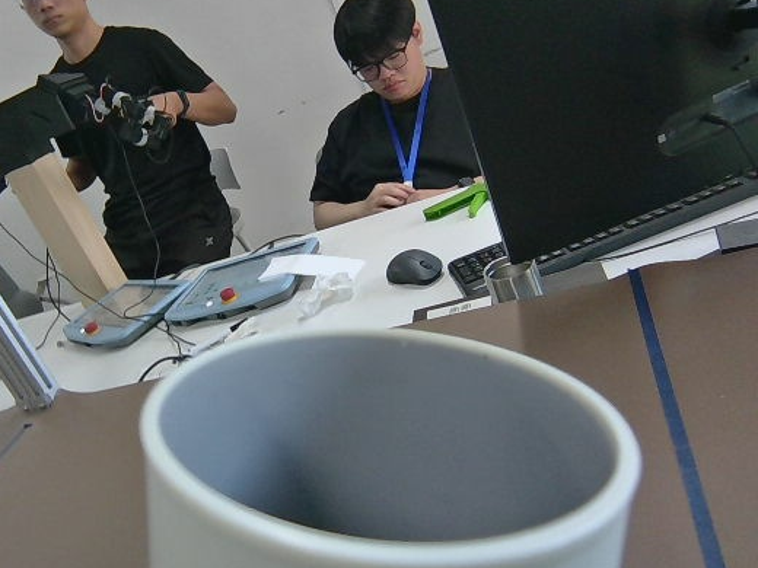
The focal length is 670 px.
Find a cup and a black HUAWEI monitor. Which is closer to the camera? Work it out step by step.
Cup: at (354, 474), depth: about 15.4 cm
Black HUAWEI monitor: at (601, 37), depth: about 63.2 cm
Compare the depths: 15.4 < 63.2
Closer: cup
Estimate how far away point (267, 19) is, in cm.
255.9
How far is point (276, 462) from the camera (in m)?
0.15
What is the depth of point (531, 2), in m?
0.61
